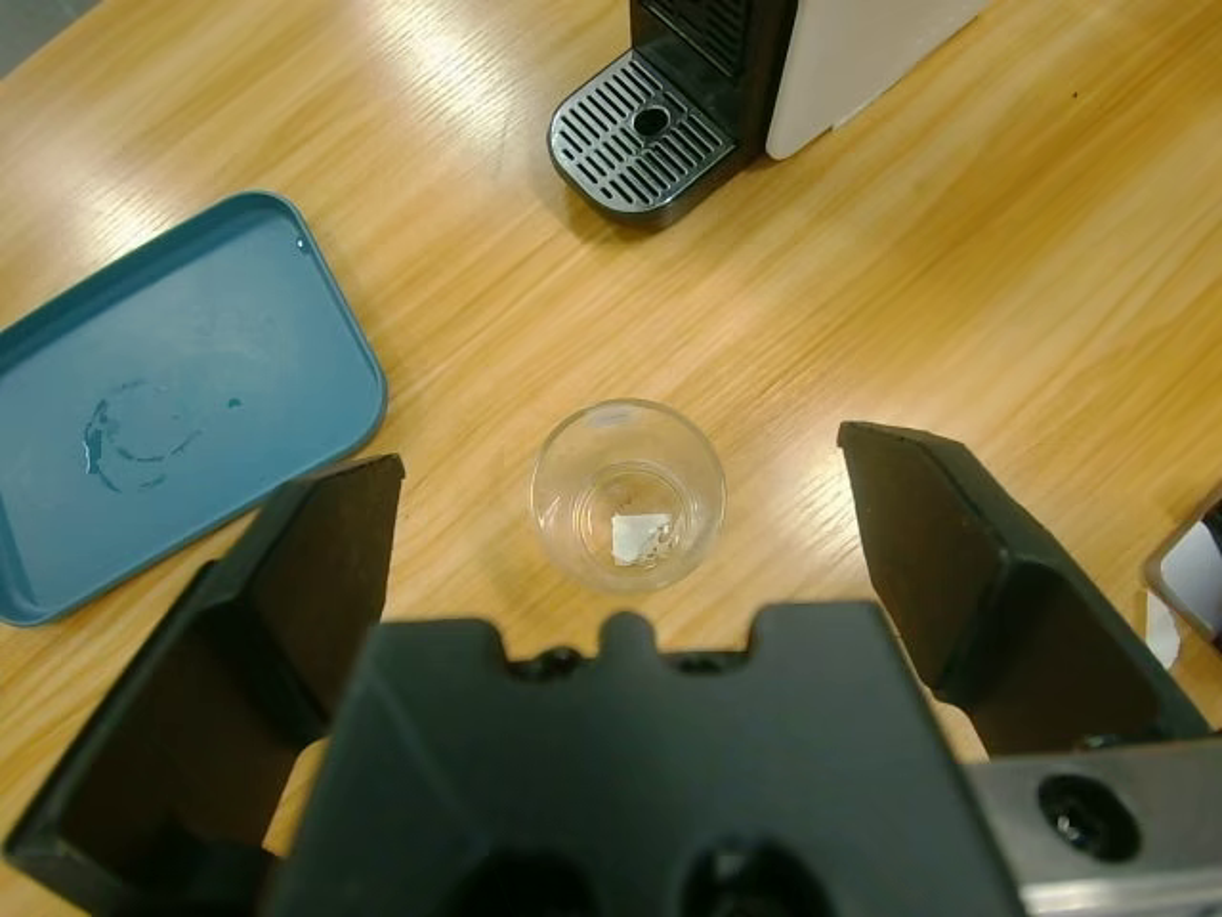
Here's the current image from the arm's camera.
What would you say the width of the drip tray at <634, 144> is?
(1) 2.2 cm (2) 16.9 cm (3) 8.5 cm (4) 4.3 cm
3
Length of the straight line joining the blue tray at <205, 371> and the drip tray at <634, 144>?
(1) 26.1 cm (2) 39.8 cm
1
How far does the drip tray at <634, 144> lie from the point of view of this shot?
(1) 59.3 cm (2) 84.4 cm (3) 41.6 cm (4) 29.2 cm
4
